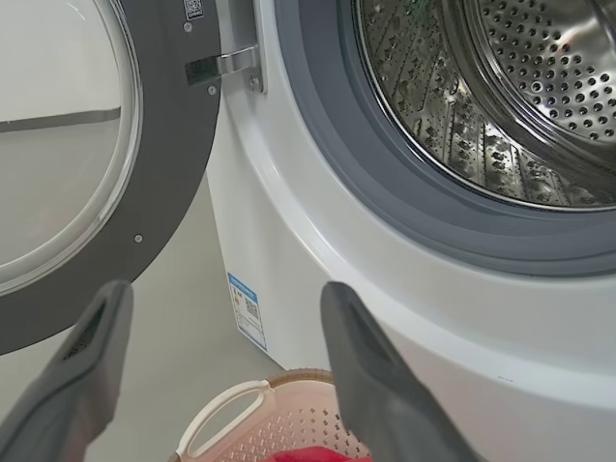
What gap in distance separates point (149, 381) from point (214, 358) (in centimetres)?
9.3

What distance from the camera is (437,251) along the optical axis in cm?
36.8

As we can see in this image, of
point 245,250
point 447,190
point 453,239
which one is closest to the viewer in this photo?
point 453,239

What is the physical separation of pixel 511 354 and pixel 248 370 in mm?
370

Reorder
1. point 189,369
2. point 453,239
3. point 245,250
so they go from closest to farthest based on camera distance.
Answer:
point 453,239
point 245,250
point 189,369

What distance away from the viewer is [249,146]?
1.469ft

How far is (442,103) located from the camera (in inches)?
22.96

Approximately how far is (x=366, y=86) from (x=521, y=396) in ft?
0.843

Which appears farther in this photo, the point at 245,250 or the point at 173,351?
the point at 173,351

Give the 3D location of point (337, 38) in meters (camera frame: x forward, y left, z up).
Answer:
(0.392, -0.023, 0.155)

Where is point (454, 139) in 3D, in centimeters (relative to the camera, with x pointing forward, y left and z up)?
(57.7, -16.1, 10.3)

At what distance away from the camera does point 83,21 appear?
1.050ft

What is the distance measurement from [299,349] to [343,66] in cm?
31.2

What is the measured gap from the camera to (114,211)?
1.269ft

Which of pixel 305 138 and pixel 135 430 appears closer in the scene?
pixel 305 138

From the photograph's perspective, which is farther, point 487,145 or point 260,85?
point 487,145

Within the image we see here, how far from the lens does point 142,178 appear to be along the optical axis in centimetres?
39.3

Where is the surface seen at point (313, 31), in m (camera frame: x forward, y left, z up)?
(0.369, -0.004, 0.152)

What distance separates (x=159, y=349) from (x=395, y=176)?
1.456ft

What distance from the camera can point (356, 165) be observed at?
1.258 feet

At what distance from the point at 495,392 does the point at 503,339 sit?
0.037 metres

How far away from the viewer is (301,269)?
0.470 metres

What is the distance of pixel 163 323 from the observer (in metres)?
0.708
